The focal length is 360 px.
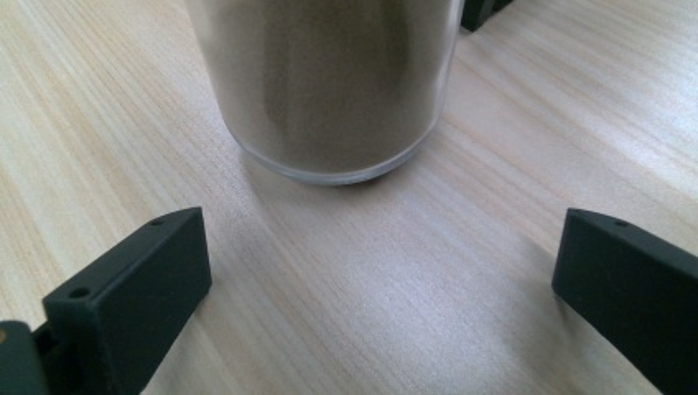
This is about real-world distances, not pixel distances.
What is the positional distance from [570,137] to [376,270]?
0.355ft

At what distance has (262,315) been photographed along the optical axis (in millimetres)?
125

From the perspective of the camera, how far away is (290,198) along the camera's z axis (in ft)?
0.481

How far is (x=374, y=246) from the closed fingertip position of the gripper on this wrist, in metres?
0.027

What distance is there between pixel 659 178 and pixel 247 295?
0.174 metres

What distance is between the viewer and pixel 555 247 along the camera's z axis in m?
0.136

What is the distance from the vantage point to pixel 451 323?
0.406ft

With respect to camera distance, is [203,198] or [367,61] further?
[203,198]

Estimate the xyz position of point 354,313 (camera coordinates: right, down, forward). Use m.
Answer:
(0.002, 0.041, 0.125)

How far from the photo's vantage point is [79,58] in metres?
0.179

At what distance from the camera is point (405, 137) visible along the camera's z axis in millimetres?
134

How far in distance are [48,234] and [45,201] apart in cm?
1.6

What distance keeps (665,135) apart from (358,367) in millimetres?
169

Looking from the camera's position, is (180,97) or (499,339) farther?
(180,97)

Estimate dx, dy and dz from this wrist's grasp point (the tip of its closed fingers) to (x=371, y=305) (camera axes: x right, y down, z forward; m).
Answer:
(-0.001, 0.032, 0.014)

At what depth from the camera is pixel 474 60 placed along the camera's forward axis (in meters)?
0.182

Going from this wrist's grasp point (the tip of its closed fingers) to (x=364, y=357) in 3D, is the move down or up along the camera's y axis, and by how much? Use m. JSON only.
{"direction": "down", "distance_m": 0.047}

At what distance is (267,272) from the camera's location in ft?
0.433

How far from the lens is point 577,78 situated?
176 millimetres

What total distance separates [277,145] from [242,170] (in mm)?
30

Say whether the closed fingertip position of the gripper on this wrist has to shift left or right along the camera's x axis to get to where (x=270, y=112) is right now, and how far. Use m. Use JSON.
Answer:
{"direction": "left", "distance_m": 0.035}

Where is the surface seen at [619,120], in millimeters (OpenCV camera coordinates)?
(126, -35, 164)

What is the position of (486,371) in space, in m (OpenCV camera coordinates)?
(0.045, 0.057, 0.117)

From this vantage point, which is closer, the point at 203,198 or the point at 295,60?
the point at 295,60

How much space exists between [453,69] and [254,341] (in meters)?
0.153
